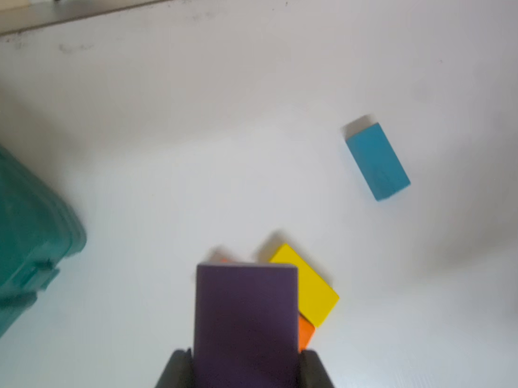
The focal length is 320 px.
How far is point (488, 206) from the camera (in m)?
0.294
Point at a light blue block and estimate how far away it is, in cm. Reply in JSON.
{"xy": [382, 170], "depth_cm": 26.7}
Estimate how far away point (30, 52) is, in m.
0.259
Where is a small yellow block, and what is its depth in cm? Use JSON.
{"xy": [319, 298], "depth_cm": 24.1}
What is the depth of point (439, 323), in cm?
26.8
